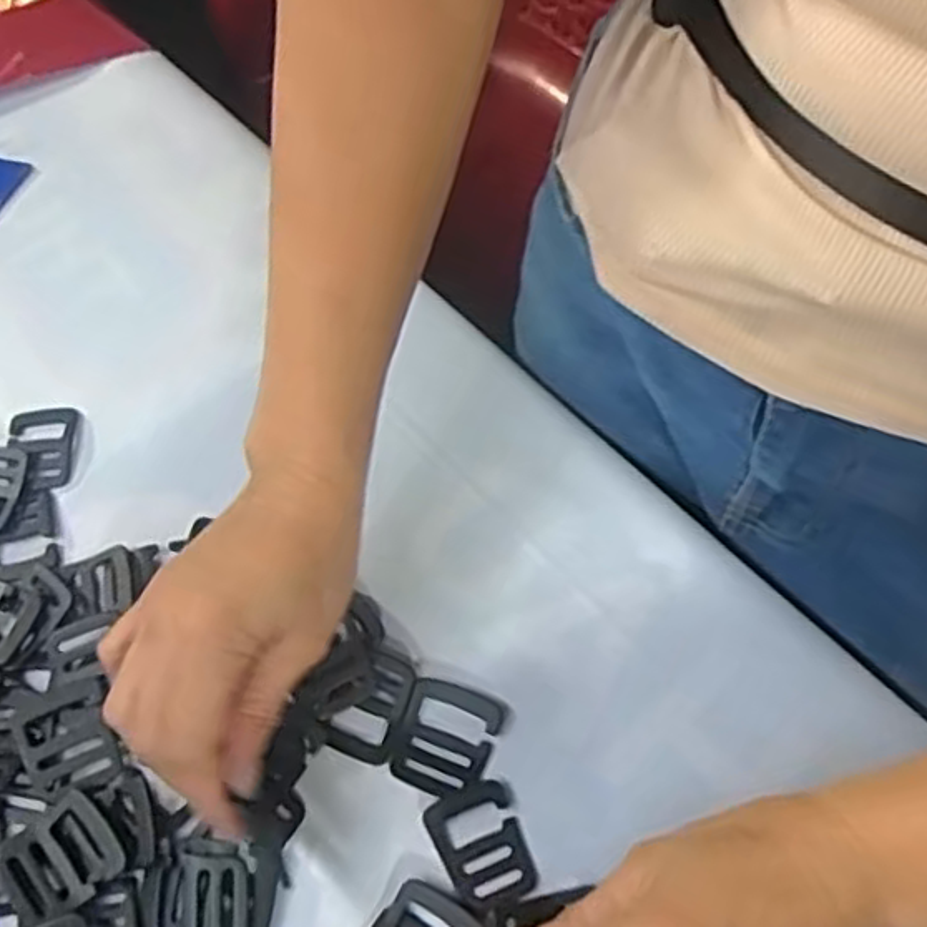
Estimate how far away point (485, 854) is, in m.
0.37
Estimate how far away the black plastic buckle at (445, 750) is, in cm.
39.4
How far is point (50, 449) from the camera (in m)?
0.47
